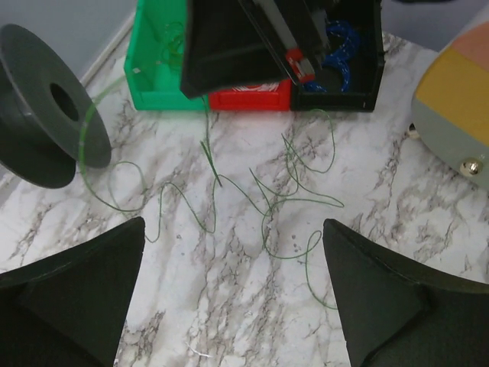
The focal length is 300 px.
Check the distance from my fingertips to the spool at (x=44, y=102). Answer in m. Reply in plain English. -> The Euclidean distance from the gripper fingertips to the spool at (x=44, y=102) is 0.324 m.
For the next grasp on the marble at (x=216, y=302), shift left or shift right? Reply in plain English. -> The marble at (x=216, y=302) lies to the gripper's left.
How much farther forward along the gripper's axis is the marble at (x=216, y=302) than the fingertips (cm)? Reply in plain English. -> For the fingertips to be even with the marble at (x=216, y=302), the arm must advance 6.2 cm.
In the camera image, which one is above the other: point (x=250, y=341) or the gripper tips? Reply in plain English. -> The gripper tips appear above point (x=250, y=341) in the camera image.
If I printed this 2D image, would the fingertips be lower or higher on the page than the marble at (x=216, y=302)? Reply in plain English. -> The fingertips are higher in the 2D image.
